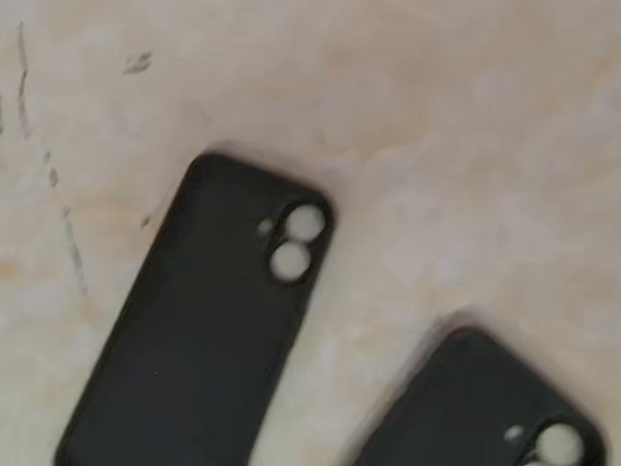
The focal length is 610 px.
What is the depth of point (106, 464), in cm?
24.9
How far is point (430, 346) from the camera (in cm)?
26.4
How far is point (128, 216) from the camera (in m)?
0.285
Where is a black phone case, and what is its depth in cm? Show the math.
Position in the image: (175, 398)
Endpoints: (119, 315), (275, 384)
Apparent size = √((275 - 119)² + (384 - 315)²) = 171 px
Actual size ≈ 7.4 cm
Distance from the camera = focal length · actual size / apparent size = 610 · 7.4 / 171 = 26.4 cm
